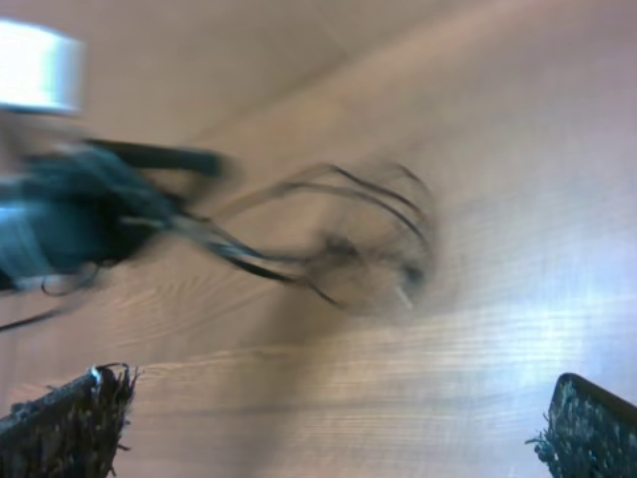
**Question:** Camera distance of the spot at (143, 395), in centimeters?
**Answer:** 69

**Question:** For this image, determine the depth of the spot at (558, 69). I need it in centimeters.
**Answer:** 43

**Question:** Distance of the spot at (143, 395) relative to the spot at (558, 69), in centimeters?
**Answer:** 72

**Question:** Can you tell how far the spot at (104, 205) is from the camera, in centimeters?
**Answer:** 24

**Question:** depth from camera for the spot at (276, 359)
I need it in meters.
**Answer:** 0.55

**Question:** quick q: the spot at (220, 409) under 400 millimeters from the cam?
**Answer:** No.

